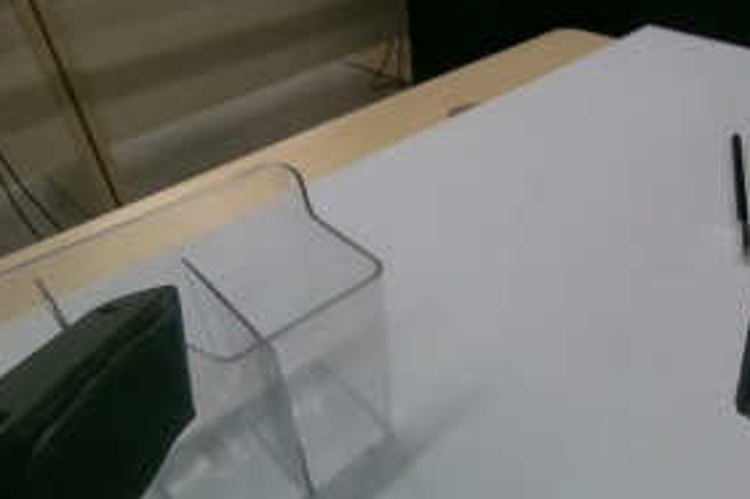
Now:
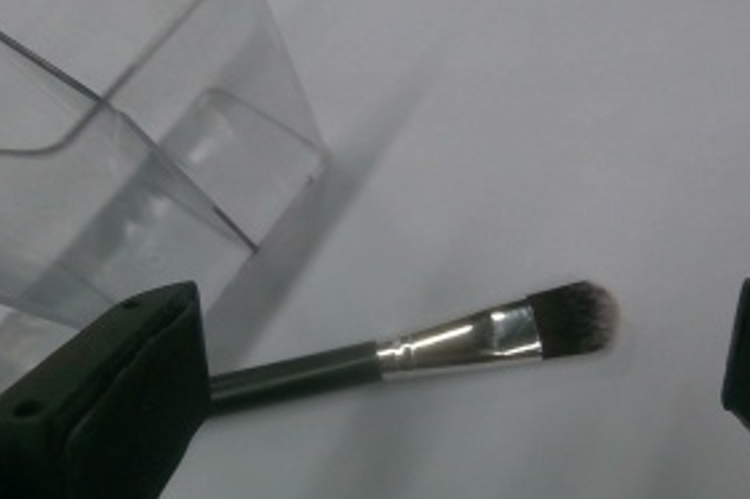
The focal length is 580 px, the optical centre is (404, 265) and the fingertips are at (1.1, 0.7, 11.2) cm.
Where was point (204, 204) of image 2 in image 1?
[290, 440]
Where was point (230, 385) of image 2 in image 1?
out of view
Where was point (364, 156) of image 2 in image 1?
[421, 439]
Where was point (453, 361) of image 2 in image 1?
out of view
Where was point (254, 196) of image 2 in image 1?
[324, 449]
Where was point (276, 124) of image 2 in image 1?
[359, 394]
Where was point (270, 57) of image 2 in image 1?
[371, 346]
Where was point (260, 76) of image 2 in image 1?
[357, 359]
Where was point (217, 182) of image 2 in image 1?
[303, 426]
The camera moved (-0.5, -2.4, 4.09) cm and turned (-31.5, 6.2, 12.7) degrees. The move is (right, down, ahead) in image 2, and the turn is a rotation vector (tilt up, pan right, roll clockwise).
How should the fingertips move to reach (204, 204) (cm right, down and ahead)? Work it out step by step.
Same point in image 1: (290, 440)
Lens distortion: small
With the camera's turn undone = (290, 440) rotated by (31.5, -6.2, -12.7) degrees = (231, 144)
Disparity in y = 144 − 204 = -60 px
Pixels from centre = 144 − 265 = -121 px
Depth = (focal length × move down − pixels from centre × move ahead) / disparity = (580 × (-2.4) − (-121) × 4.09) / (-60) = (-1392 − (-494.89)) / (-60) = -897.11 / (-60) = 15.0 cm
Right of the camera = (x − centre x) × depth / focal length = (204 − 404) × 15.0 / 580 = -5.2 cm
Down from the camera = (y − centre y) × depth / focal length = (204 − 265) × 15.0 / 580 = -1.6 cm
From the fingertips = (right, down, depth) − fingertips = (-5.2, -1.6, 15.0) − (1.1, 0.7, 11.2) = (-6.3, -2.3, 3.8) cm
Would the fingertips close on that exact spot? no
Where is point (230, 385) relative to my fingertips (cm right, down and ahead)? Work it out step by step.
Same point in image 1: out of view, so can't triangulate
Depth by eye ≈ 16.3 cm
Right of the camera = (x − centre x) × depth / focal length = (230 − 404) × 16.3 / 580 = -4.9 cm
Down from the camera = (y − centre y) × depth / focal length = (385 − 265) × 16.3 / 580 = 3.4 cm
From the fingertips = (right, down, depth) − fingertips = (-4.9, 3.4, 16.3) − (1.1, 0.7, 11.2) = (-6.0, 2.7, 5.1) cm
Would the fingertips close on that exact spot? no
